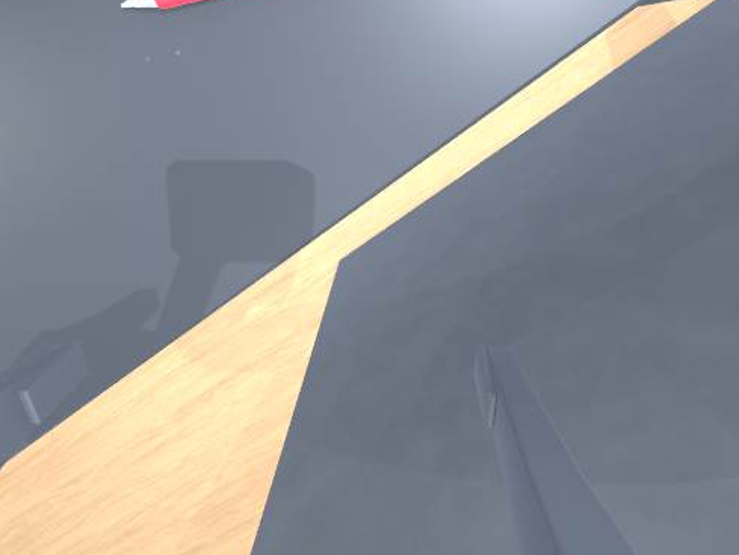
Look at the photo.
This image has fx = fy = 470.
- the spot at (310,469) camera range: 57.1 centimeters
- the spot at (30,24) depth value: 17.5 centimeters
- lens-to-spot at (565,65) distance: 97.5 centimeters
